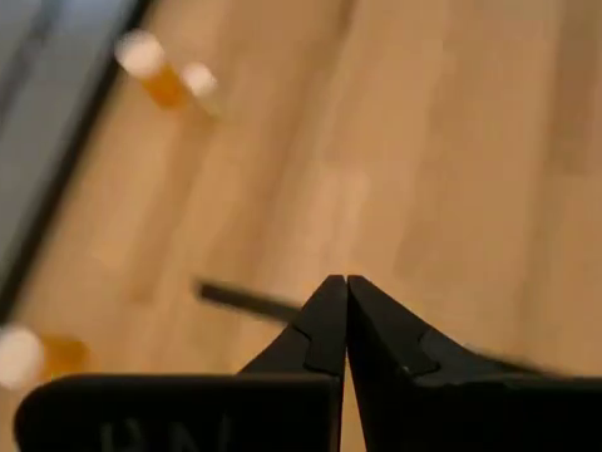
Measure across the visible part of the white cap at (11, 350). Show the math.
Actual size ≈ 5.0 cm
Opposite edges: (11, 325), (11, 388)
Size in pixels = 388 − 325 = 63 px
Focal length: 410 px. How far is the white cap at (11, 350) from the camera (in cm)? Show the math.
Distance from the camera = focal length × actual size / size in pixels = 410 × 5.0 / 63 = 32.5 cm
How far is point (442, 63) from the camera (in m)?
0.377
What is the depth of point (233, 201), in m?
0.415
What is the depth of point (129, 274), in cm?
40.7
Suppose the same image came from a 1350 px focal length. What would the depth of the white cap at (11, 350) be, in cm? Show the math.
Distance from the camera = focal length × actual size / size in pixels = 1350 × 5.0 / 63 = 107.1 cm
